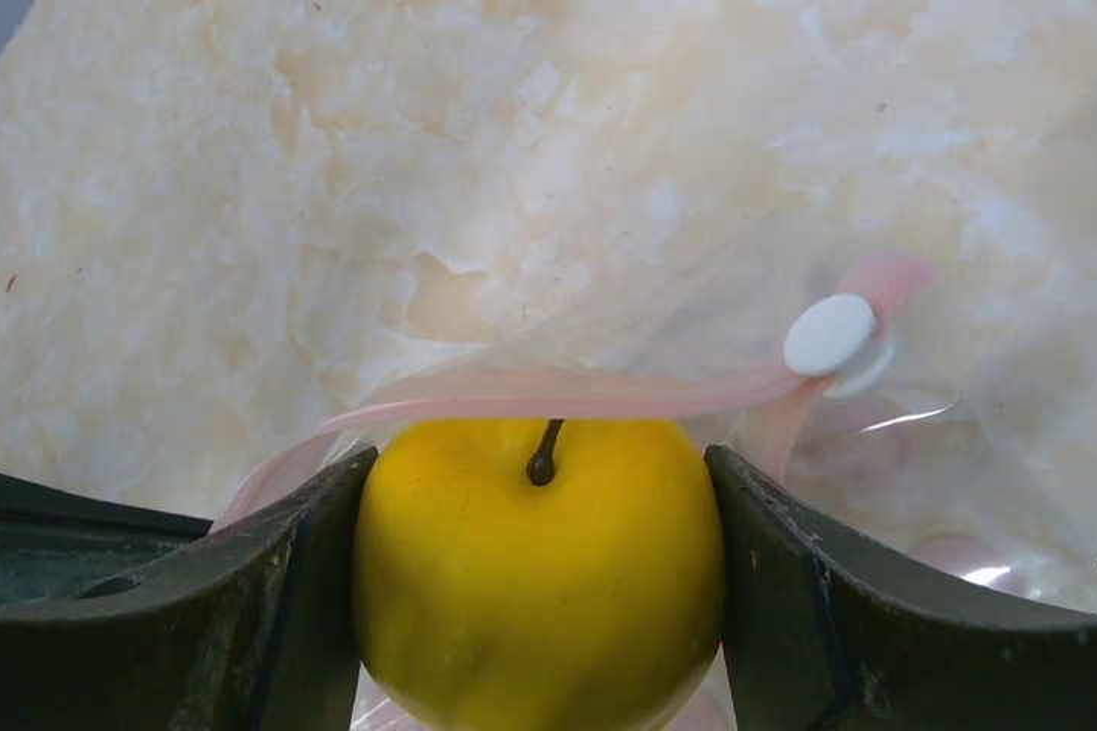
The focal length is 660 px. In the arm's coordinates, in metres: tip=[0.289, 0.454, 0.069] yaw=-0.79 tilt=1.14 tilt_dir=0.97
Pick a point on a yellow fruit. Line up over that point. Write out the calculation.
Yellow fruit: pixel (537, 593)
Going straight down, the gripper lands at: (549, 460)
Gap right in the image ≈ 0.016 m
Gap up in the image ≈ -0.024 m
Image right, in the arm's axes = (cos(yaw), sin(yaw)) = (cos(-0.79), sin(-0.79)) = (0.704, -0.710)
Image up, in the arm's axes = (-sin(yaw), cos(yaw)) = (0.710, 0.704)
Move = gap right * image right + gap up * image up = 0.016 * (0.704, -0.710) + (-0.024) * (0.710, 0.704) = (-0.006, -0.028) m
Target = tip + move = (0.289, 0.454) + (-0.006, -0.028) = (0.283, 0.426) m
Distance to move = sqrt((-0.006)^2 + (-0.028)^2) = 0.029 m
Lined up already (within 0.02 m)? 0.029 >= 0.02, so no
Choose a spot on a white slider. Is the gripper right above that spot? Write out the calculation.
White slider: pixel (834, 346)
Going straight down, the gripper lands at: (549, 460)
Gap right in the image ≈ 0.062 m
Gap up in the image ≈ 0.033 m
Image right, in the arm's axes = (cos(yaw), sin(yaw)) = (cos(-0.79), sin(-0.79)) = (0.704, -0.710)
Image up, in the arm's axes = (-sin(yaw), cos(yaw)) = (0.710, 0.704)
Move = gap right * image right + gap up * image up = 0.062 * (0.704, -0.710) + 0.033 * (0.710, 0.704) = (0.067, -0.021) m
Target = tip + move = (0.289, 0.454) + (0.067, -0.021) = (0.356, 0.433) m
Distance to move = sqrt(0.067^2 + (-0.021)^2) = 0.070 m
Lined up (within 0.02 m)? 0.070 >= 0.02, so no
